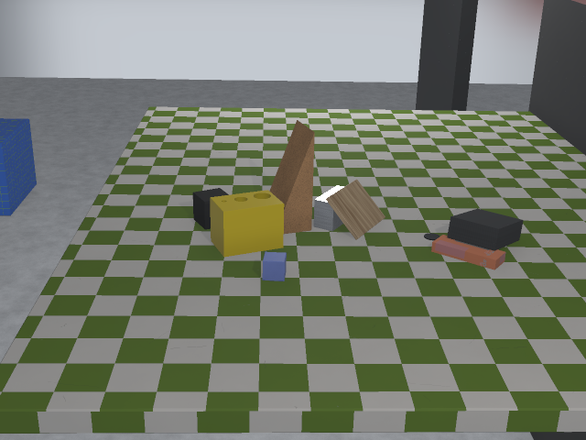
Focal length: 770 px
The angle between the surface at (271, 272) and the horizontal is 90°.
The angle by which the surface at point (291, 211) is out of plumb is 0°.
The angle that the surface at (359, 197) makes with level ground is 45°.
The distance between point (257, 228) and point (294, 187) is 97 millimetres.
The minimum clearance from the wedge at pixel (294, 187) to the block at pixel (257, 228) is 4 millimetres.
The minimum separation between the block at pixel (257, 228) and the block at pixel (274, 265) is 62 millimetres.
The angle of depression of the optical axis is 22°.
